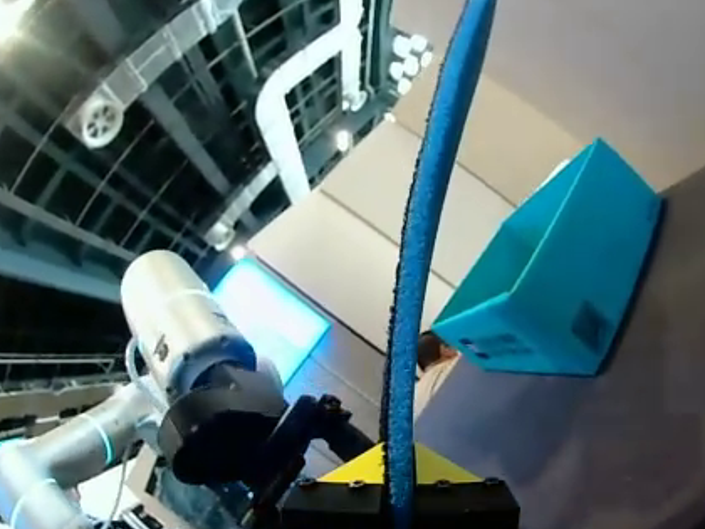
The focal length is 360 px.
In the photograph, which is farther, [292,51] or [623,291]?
[292,51]

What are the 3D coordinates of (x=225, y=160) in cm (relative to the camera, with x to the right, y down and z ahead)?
(-206.4, -171.3, 531.3)

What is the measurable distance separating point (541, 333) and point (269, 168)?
574.5 centimetres

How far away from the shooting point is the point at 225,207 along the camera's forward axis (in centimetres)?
557.7

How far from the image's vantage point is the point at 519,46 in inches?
46.38

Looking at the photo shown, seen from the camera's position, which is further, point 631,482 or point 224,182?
point 224,182

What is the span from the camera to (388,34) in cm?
493.5

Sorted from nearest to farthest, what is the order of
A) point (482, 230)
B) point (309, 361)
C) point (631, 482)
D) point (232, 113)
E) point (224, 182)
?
point (631, 482)
point (309, 361)
point (482, 230)
point (232, 113)
point (224, 182)

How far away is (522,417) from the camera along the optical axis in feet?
1.28

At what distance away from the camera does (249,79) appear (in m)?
4.39

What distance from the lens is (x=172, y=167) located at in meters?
4.76

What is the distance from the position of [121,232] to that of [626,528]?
5.88 m

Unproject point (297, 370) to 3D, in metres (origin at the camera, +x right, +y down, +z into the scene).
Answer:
(-0.296, 0.546, 1.789)

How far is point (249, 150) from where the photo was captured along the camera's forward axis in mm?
5579

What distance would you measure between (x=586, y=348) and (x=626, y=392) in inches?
2.97

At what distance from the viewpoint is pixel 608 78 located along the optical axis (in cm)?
96.1

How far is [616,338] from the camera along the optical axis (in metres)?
0.31

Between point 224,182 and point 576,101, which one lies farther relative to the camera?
point 224,182

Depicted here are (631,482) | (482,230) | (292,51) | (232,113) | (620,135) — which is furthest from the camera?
(232,113)

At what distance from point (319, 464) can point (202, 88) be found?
450.0cm

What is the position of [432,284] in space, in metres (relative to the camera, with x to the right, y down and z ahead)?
(0.500, 0.123, 2.184)

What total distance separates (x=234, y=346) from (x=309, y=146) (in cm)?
634.4

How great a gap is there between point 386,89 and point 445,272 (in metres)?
5.04
